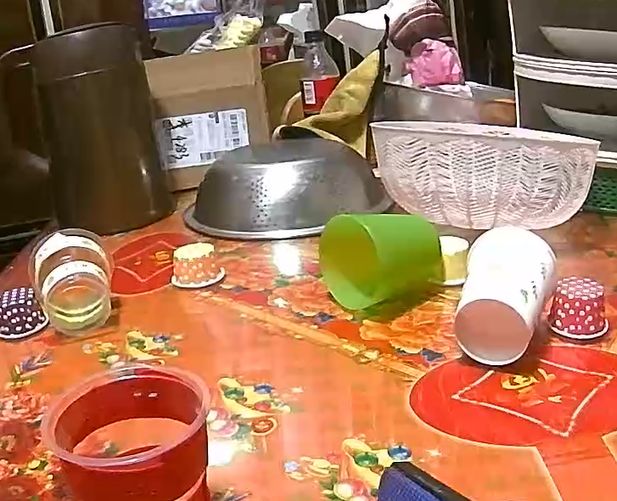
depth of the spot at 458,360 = 16 inches.
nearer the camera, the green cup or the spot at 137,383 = The spot at 137,383.
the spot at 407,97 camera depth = 34 inches.
